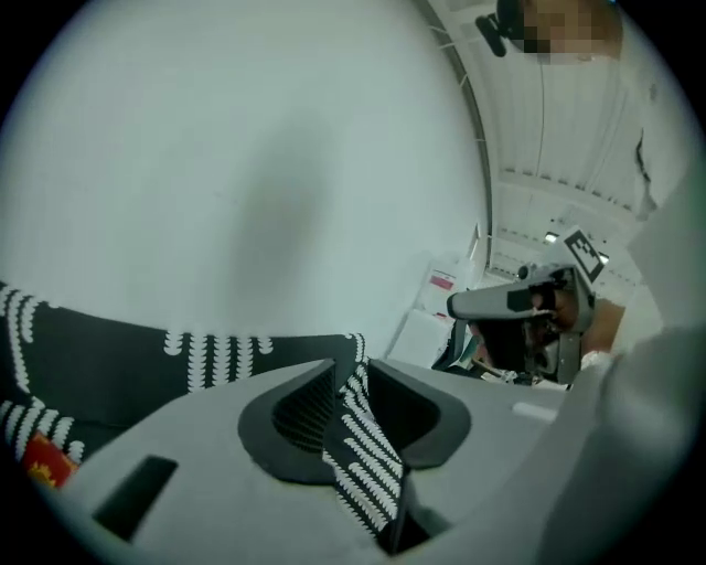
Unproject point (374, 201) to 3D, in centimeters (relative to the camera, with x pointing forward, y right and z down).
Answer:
(64.5, 8.4, -32.3)

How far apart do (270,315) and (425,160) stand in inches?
42.99

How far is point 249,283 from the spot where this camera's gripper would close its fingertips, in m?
0.44

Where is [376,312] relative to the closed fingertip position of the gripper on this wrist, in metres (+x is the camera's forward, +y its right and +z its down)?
(0.812, 0.120, 0.135)

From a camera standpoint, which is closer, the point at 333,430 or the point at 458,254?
the point at 333,430

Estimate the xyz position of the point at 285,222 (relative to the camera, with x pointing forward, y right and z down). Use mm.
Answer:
(440, -196, -164)

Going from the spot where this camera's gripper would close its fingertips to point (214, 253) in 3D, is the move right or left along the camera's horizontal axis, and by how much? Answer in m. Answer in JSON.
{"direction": "left", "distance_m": 0.351}

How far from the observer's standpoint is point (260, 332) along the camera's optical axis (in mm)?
487

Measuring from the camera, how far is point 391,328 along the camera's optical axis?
1.12 meters

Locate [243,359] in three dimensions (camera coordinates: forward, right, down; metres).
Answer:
(0.406, -0.324, 0.233)

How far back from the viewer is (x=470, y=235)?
6.474 feet

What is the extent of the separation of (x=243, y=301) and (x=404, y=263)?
2.727 ft

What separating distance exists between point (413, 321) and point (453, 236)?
0.99 metres

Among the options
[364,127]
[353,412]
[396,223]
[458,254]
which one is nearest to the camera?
[364,127]

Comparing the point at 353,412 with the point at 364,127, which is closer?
the point at 364,127

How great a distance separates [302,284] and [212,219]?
32.8 centimetres

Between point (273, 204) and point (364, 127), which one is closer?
point (273, 204)

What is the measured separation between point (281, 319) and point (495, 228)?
4.23 metres

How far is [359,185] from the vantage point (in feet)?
1.86

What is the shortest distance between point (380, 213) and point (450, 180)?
90.8 cm

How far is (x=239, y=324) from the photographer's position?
17.03 inches

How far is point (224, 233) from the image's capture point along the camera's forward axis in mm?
340

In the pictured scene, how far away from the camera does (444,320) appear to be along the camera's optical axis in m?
1.03

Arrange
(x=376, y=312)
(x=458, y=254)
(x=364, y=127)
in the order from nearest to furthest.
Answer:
(x=364, y=127)
(x=376, y=312)
(x=458, y=254)

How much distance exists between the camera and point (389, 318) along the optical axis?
105.8 centimetres

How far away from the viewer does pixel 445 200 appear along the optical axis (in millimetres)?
1109

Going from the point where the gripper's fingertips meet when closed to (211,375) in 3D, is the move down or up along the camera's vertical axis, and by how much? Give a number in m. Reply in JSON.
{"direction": "down", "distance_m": 0.209}
